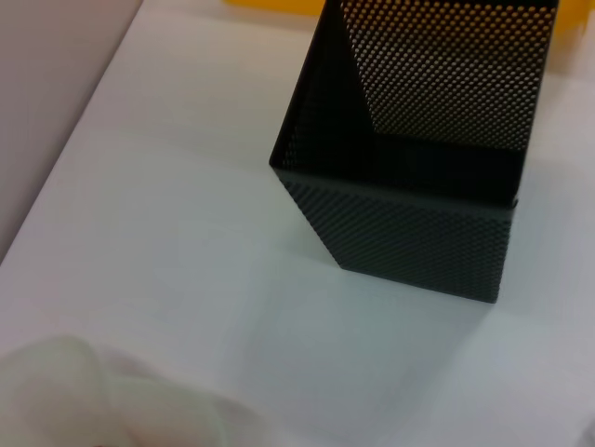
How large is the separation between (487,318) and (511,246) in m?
0.034

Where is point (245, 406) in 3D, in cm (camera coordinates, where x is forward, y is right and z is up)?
(25.9, -2.1, -8.2)

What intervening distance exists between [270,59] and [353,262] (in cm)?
14.2

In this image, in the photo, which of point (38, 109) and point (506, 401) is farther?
point (38, 109)

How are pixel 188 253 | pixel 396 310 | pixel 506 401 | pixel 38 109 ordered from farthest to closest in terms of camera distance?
pixel 38 109 > pixel 188 253 > pixel 396 310 > pixel 506 401

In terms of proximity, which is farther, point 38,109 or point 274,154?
point 38,109

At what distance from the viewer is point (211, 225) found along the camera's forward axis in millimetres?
298

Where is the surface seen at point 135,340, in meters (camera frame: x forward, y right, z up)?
(0.288, -0.079, -0.058)

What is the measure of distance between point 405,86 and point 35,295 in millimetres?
227

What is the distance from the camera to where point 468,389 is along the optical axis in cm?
23.3

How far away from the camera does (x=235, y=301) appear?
279 mm

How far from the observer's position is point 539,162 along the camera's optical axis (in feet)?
0.845

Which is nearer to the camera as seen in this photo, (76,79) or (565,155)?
(565,155)

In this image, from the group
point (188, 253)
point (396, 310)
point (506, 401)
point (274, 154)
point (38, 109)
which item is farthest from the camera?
point (38, 109)

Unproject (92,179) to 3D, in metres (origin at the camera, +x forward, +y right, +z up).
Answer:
(0.334, -0.116, 0.028)

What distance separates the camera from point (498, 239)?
0.170 m

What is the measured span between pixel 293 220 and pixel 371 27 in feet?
0.354

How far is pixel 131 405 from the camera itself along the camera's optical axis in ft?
0.836

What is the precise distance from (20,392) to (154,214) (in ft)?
0.354

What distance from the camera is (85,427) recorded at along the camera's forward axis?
0.258 metres

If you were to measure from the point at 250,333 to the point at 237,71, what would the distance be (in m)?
0.154

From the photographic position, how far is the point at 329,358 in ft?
0.836

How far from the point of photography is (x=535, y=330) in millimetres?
234
